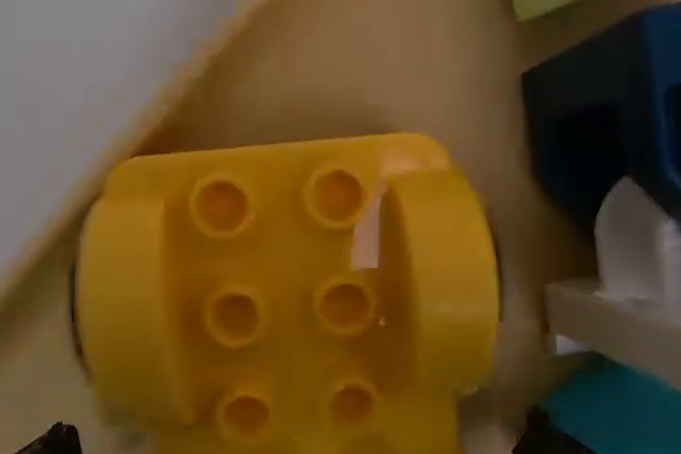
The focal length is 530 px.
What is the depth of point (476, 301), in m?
0.07
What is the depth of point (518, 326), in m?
0.10
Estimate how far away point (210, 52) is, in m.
0.09
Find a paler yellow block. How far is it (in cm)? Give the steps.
Position in the image: (288, 301)
Edge pixels: (84, 358), (490, 358)
Size in the image = 490 − 84 = 406 px
Real size ≈ 5.6 cm
Depth = focal length × real size / size in the image = 530 × 5.6 / 406 = 7.3 cm
